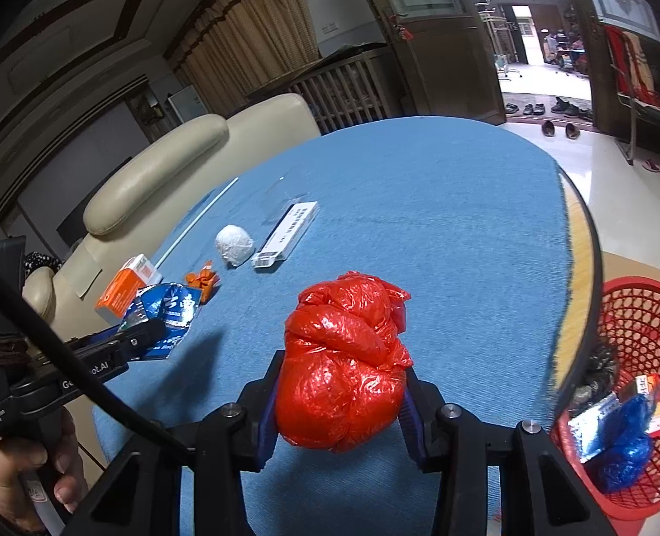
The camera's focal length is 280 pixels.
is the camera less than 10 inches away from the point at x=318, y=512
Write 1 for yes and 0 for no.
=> 1
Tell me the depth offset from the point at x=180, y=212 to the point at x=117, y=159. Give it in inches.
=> 98.8 inches farther.
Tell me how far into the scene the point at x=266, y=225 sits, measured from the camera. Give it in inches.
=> Looks like 17.2 inches.
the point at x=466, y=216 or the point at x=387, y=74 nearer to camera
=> That's the point at x=466, y=216.
